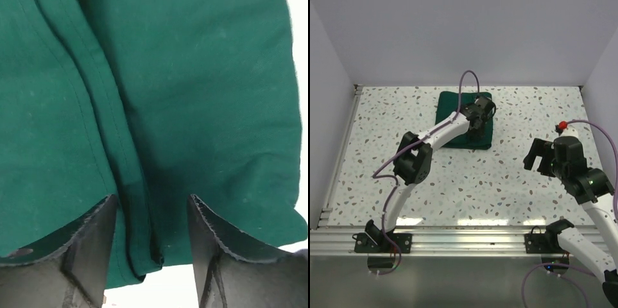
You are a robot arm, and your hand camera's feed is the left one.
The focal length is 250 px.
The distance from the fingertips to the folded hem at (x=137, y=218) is 18 mm.
